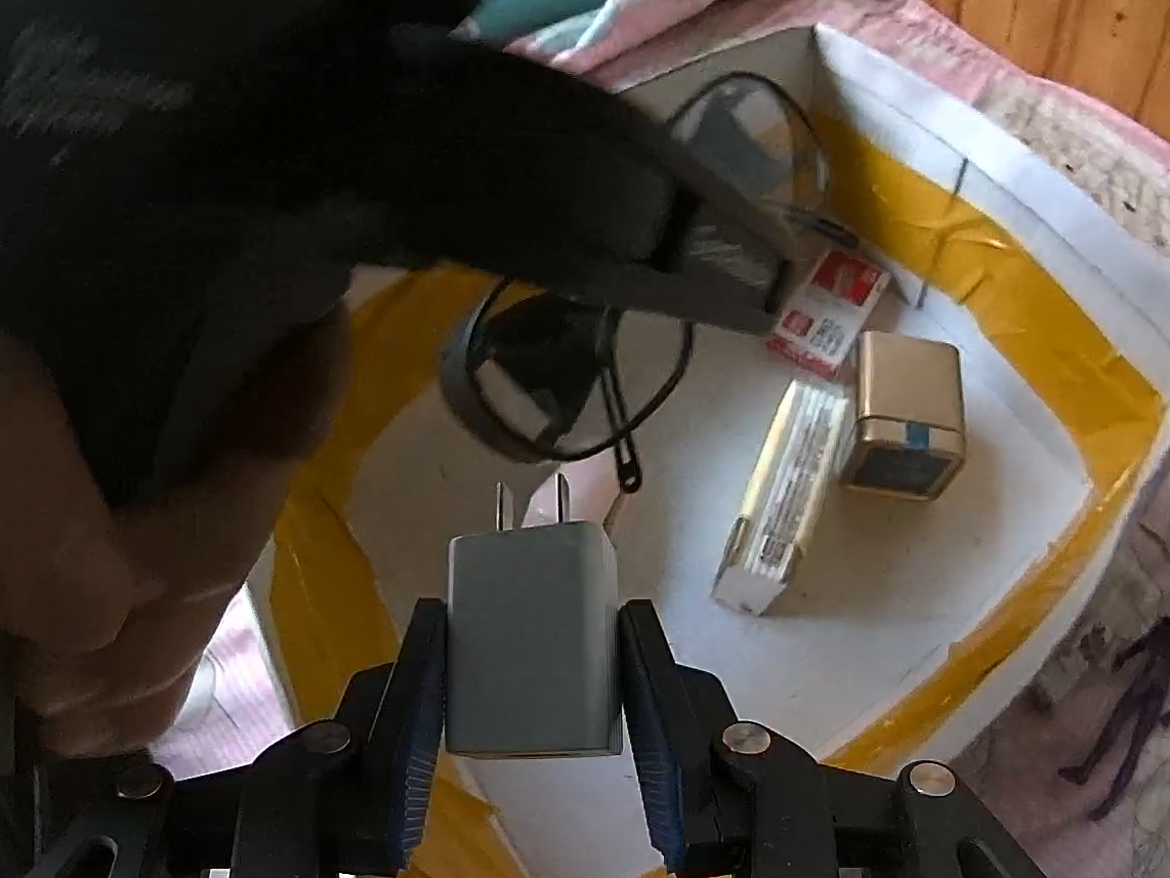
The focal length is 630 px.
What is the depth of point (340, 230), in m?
0.050
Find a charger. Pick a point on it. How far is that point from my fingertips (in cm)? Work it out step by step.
Where the fingertips would meet: at (533, 627), depth ~ 12.9 cm
Charger: at (533, 596), depth ~ 11.0 cm
Forward = object depth - fingertip depth = 11.0 - 12.9 = -1.9 cm
Right of the fingertips ~ 0.0 cm
Down from the fingertips ~ -1.1 cm
Straight-line distance = sqrt(forward**2 + right**2 + down**2) = sqrt((-1.9)**2 + 0.0**2 + (-1.1)**2) = 2.2 cm
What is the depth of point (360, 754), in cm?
7.8
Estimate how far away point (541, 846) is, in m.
0.212
